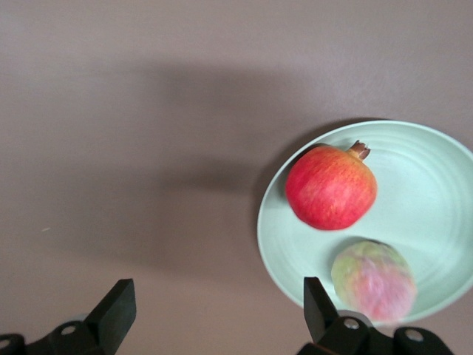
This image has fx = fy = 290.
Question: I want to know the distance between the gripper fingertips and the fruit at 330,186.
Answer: roughly 12.7 cm

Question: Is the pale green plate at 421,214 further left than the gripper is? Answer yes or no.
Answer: no

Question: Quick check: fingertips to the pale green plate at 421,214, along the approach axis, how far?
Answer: roughly 12.8 cm

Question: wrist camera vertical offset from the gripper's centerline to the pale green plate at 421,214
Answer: up: 0.8 cm

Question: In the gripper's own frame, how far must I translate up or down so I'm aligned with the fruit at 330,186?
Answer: up: 4.4 cm

